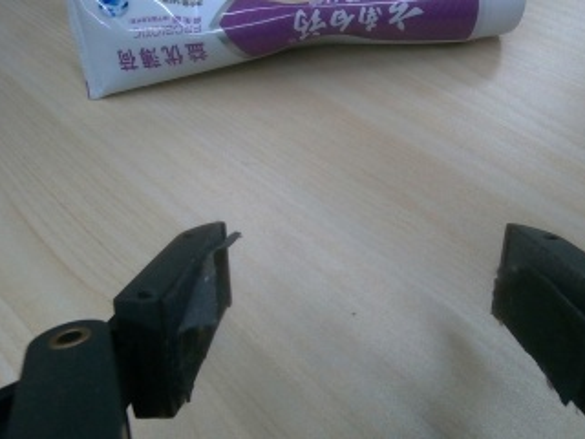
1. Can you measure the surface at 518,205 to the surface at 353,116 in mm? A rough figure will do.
75 mm
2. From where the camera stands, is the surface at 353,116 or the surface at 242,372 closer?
the surface at 242,372
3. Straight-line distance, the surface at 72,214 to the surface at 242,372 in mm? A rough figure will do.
91 mm
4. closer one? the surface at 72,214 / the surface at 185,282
the surface at 185,282
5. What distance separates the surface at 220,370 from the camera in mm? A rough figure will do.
122 mm
